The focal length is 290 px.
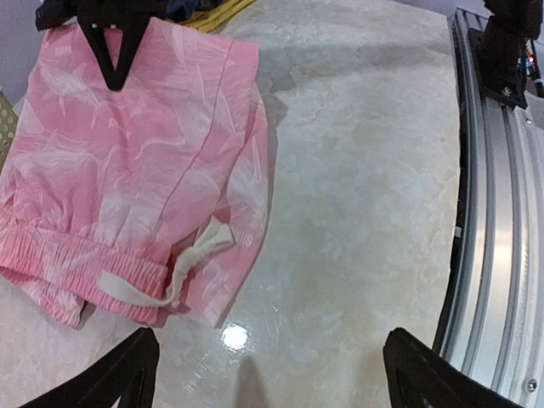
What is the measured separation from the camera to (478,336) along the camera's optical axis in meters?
0.147

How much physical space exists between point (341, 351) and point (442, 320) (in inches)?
2.88

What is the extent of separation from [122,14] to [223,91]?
0.336ft

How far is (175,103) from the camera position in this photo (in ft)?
0.696

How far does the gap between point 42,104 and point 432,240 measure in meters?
0.357

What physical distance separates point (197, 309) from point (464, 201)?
22.3 centimetres

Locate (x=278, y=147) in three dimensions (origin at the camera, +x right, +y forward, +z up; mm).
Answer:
(7, 247, 45)

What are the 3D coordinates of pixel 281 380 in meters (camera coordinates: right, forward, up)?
(0.007, 0.154, -0.110)

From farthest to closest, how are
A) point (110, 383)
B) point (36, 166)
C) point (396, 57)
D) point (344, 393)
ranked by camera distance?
point (396, 57), point (36, 166), point (344, 393), point (110, 383)

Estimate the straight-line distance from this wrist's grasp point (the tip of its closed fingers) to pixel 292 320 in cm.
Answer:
8.5

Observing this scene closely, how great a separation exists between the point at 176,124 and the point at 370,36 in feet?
0.977

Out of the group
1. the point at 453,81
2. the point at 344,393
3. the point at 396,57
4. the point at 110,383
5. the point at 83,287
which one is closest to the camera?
the point at 110,383

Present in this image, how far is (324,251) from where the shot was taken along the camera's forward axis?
0.195 metres

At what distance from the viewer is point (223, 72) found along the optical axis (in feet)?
0.683

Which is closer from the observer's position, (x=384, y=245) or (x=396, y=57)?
(x=384, y=245)

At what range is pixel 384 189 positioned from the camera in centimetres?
21.5

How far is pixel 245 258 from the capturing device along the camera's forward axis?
198 millimetres

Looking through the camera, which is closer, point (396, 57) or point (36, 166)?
point (36, 166)

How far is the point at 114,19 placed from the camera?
17.1cm

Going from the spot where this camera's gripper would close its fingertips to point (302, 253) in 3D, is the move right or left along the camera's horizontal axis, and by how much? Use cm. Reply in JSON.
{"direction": "right", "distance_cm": 2.2}

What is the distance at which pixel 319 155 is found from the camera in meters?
0.238

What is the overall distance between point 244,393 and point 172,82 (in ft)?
0.753

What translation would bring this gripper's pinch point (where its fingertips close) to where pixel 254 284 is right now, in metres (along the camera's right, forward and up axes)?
(-0.011, 0.096, -0.004)

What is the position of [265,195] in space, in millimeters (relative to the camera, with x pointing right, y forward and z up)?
(-3, 220, 4)

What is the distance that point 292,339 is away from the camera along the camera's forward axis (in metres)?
0.166

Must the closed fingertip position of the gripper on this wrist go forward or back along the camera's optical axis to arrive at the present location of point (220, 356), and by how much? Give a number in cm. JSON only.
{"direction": "forward", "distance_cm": 7.2}

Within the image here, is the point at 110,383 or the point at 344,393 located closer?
the point at 110,383
